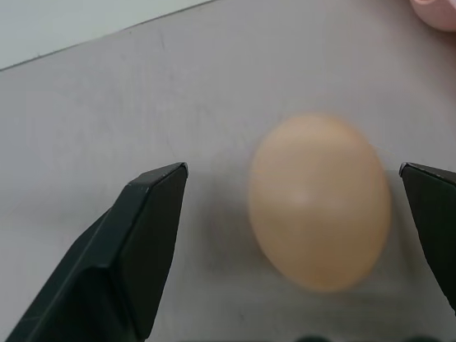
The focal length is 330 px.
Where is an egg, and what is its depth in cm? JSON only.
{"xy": [318, 199], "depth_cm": 8.2}
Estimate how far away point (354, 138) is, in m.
0.090
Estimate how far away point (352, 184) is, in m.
0.083
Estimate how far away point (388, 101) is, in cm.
12.7
